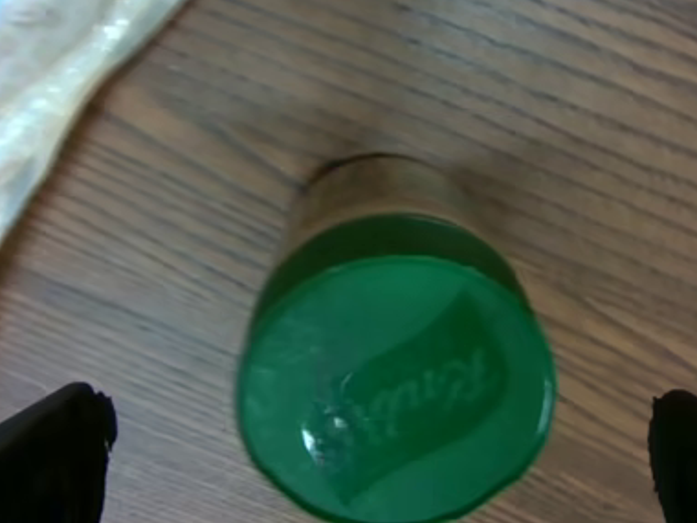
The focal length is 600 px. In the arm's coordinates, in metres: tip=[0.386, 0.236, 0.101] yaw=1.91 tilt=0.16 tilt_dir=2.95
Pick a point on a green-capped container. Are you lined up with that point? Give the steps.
Green-capped container: at (400, 378)
Where the gripper would land: (383, 348)
Offset right in the image ≈ 0.004 m
Offset up in the image ≈ -0.007 m
Image right, in the arm's axes = (cos(yaw), sin(yaw)) = (cos(1.91), sin(1.91)) = (-0.333, 0.943)
Image up, in the arm's axes = (-sin(yaw), cos(yaw)) = (-0.943, -0.333)
Move = offset right × image right + offset up × image up = 0.004 × (-0.333, 0.943) + (-0.007) × (-0.943, -0.333) = (0.005, 0.006) m
New position = tip + move = (0.386, 0.236) + (0.005, 0.006) = (0.391, 0.242) m
Length of the move = √(0.005² + 0.006²) = 0.008 m
Lined up (within 0.02 m)? 0.008 < 0.02, so yes
